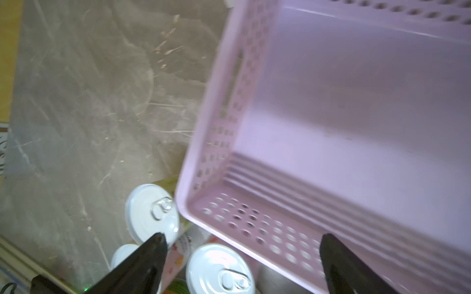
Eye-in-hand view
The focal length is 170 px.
Looking down from my wrist, is the basket at (331, 143) off to my left? Write 1 for yes and 0 for no.
0

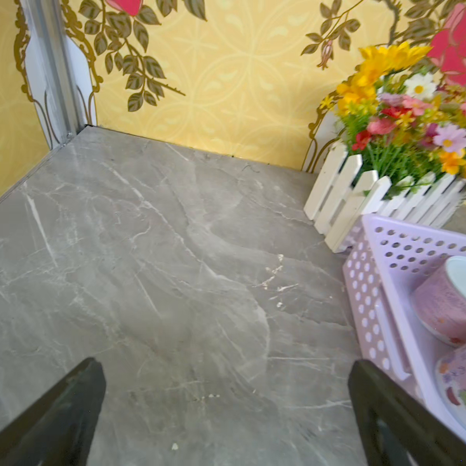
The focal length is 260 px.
Looking down from my wrist, is the pink-labelled can at (465, 299) off to my left? Write 1 for yes and 0 for no.
0

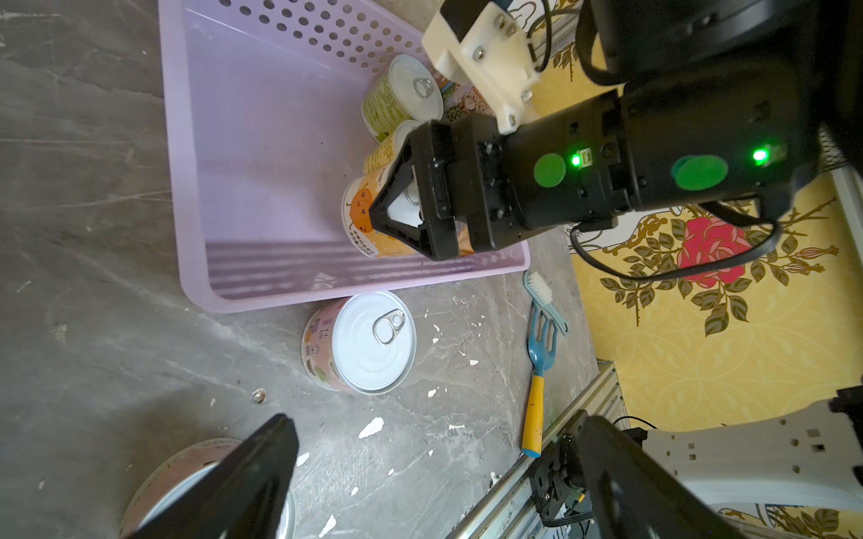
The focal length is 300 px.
Looking down from my wrist, is the pink-labelled can at (358, 352) off to my left? Write 1 for yes and 0 for no.
1

